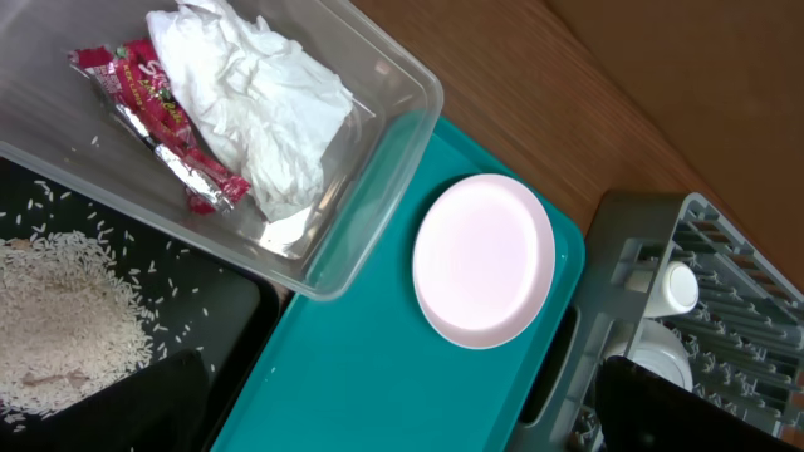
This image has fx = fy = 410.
the red snack wrapper seen at (130,74) separation from fingertips:
0.289 metres
measured fingertip distance to the plate seen at (484,251):
0.366 metres
